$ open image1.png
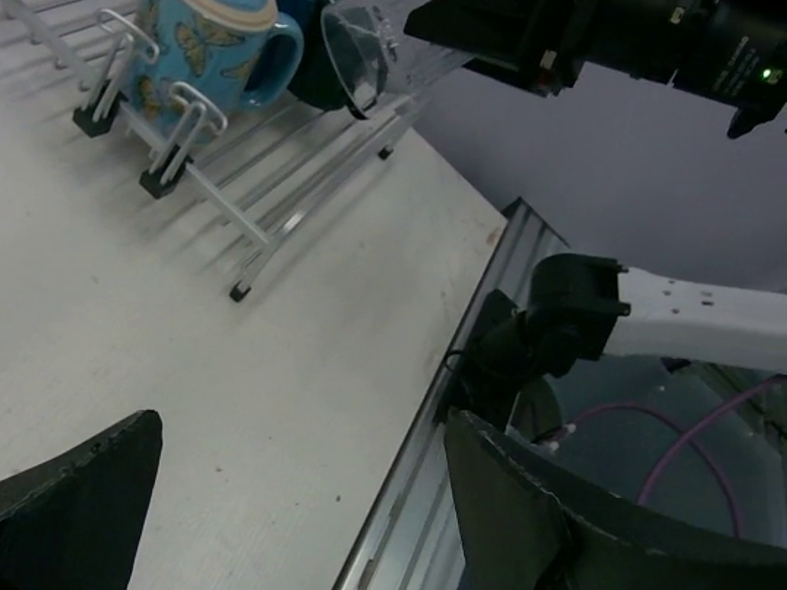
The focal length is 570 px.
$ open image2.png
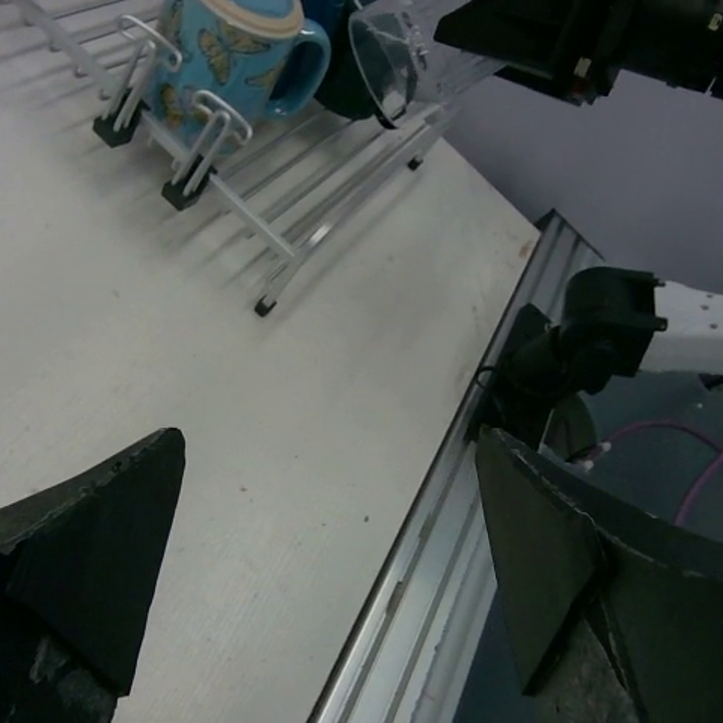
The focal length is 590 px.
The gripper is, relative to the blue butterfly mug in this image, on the right.
